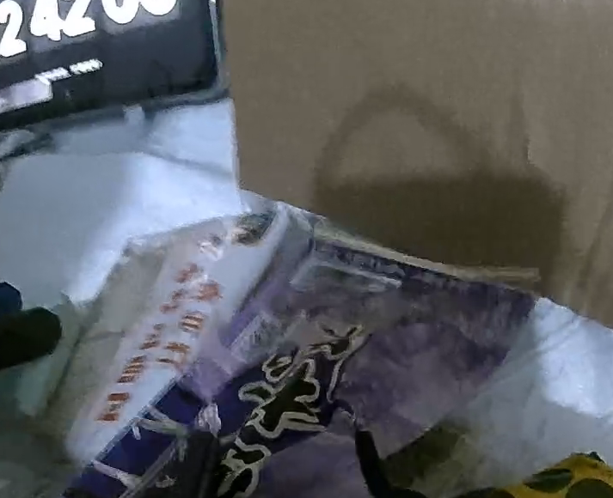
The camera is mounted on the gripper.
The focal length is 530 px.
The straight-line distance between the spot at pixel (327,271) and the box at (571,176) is nine centimetres.
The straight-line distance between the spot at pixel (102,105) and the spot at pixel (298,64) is twenty-three centimetres.
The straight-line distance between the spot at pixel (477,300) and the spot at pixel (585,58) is nine centimetres.
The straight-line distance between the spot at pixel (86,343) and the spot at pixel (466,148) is nineteen centimetres.
